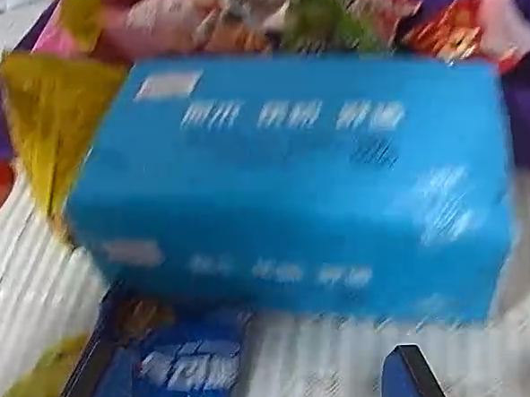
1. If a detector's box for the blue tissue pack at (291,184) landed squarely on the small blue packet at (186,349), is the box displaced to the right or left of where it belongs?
left
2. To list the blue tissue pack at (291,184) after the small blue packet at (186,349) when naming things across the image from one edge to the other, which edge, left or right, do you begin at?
left
